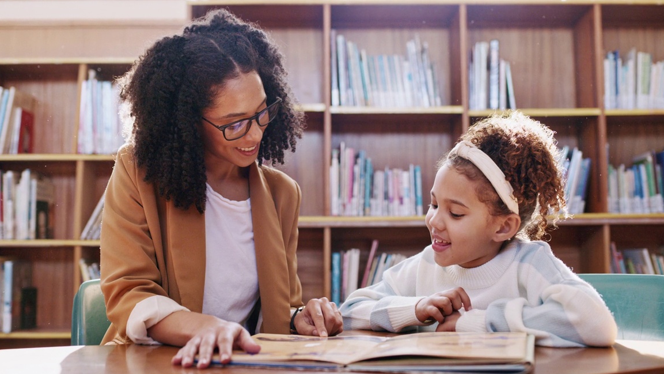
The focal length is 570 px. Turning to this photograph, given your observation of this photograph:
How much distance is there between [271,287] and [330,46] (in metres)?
1.77

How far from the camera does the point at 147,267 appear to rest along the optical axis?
3.75 ft

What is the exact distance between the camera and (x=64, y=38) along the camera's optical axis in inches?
125

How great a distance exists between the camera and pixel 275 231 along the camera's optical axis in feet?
4.61

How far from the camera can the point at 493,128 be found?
1.31m

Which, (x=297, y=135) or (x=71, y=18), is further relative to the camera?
(x=71, y=18)

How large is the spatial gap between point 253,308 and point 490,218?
2.04ft

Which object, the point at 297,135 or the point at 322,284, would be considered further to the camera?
the point at 322,284

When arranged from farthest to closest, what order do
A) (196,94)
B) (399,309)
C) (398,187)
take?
1. (398,187)
2. (196,94)
3. (399,309)

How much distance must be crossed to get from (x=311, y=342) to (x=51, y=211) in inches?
103

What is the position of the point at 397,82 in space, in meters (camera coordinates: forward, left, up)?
(2.88, -0.33, 0.53)

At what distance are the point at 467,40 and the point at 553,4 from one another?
44 cm

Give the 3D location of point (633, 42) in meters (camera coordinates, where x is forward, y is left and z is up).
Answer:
(3.16, -1.67, 0.80)

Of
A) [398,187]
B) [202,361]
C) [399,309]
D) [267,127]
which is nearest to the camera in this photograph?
[202,361]

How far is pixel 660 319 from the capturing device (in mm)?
1276

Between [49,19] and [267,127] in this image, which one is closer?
[267,127]

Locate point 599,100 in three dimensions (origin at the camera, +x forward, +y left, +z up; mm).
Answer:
(2785, -1302, 421)

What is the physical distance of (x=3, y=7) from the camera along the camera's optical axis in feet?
10.3

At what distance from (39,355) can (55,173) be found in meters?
2.52

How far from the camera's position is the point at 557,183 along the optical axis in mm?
1255

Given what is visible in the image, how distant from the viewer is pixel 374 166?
3.06 m

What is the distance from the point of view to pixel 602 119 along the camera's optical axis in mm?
2772

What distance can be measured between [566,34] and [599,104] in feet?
1.85
